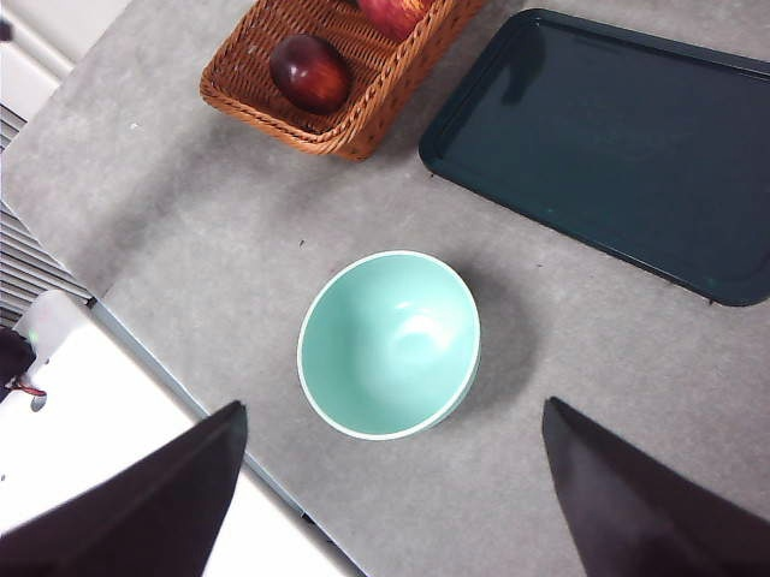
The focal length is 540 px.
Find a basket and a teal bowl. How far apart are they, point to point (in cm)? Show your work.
Basket: pixel (389, 69), depth ≈ 40.4 cm
Teal bowl: pixel (391, 331), depth ≈ 39.0 cm
Offset across the image ≈ 19.4 cm
Depth offset = 40.4 − 39.0 = 1.4 cm
Distance = √(offset across the image² + depth offset²) = √(19.4² + 1.4²) = 19.5 cm
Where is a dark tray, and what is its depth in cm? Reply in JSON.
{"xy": [621, 137], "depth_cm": 38.0}
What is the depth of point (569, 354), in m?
0.341
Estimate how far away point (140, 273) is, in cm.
51.1
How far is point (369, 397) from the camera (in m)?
0.372
